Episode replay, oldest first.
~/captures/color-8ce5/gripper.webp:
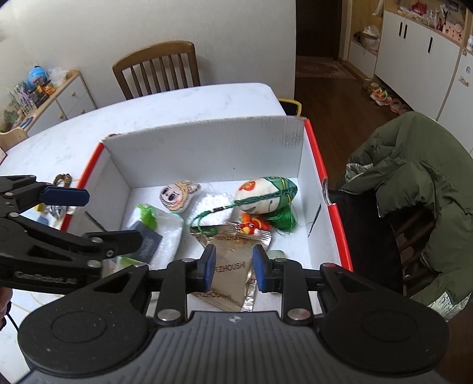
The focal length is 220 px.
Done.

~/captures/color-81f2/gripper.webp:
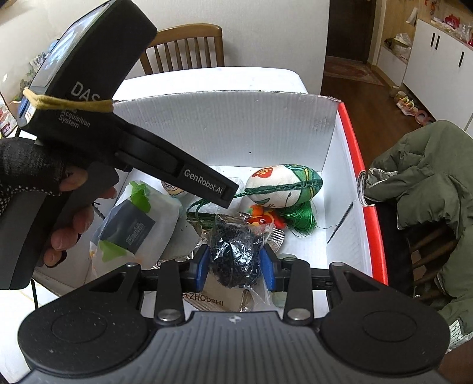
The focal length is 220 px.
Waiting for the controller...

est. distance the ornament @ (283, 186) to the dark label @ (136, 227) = 142 millimeters
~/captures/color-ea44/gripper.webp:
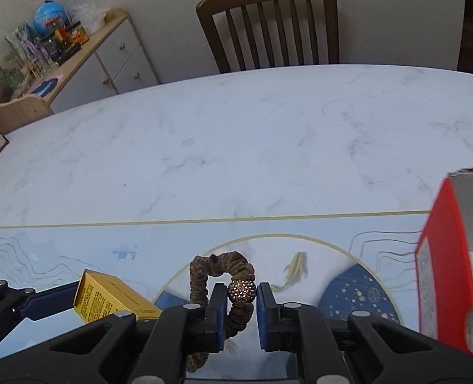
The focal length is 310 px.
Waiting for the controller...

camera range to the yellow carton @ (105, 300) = 180 millimeters
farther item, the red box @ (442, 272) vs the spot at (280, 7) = The spot at (280, 7)
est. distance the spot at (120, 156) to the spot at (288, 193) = 269 millimeters
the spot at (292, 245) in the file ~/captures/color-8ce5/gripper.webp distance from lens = 262 millimeters
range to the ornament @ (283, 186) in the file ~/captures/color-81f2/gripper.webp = 188 millimeters
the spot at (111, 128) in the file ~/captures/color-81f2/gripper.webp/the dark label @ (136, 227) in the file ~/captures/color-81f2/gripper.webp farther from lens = The dark label @ (136, 227) in the file ~/captures/color-81f2/gripper.webp
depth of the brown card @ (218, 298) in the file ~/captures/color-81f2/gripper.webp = 176 millimeters
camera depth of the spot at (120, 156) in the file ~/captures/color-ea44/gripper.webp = 460 millimeters
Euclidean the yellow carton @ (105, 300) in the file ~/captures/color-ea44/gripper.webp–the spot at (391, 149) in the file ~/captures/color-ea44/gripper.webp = 335 millimeters
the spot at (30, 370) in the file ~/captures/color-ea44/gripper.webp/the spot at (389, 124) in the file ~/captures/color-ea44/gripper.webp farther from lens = The spot at (389, 124) in the file ~/captures/color-ea44/gripper.webp
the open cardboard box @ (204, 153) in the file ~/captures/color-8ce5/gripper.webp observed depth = 290 millimeters
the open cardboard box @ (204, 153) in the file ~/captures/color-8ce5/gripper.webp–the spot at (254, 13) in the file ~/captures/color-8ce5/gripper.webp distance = 1043 millimeters
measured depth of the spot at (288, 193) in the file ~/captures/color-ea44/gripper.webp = 339 millimeters
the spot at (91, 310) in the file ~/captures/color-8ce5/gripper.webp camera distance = 50 millimeters
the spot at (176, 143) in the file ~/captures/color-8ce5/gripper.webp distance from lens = 276 millimeters
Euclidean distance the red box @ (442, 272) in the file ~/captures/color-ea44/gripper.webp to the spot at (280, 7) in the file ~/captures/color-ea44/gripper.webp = 1003 millimeters
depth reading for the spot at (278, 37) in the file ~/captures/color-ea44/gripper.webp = 1005 millimeters
